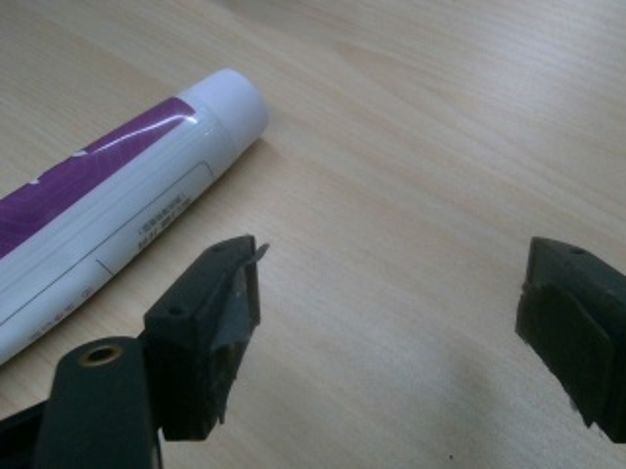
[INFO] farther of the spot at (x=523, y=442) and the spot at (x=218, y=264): The spot at (x=523, y=442).
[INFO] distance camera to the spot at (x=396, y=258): 14 centimeters.
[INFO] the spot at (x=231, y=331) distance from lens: 8 centimeters.
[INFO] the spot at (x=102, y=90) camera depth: 19 centimeters.
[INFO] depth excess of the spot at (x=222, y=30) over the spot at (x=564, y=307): 14 centimeters.
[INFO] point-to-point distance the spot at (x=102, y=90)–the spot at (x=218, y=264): 15 centimeters.
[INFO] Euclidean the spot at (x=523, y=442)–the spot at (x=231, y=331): 9 centimeters.
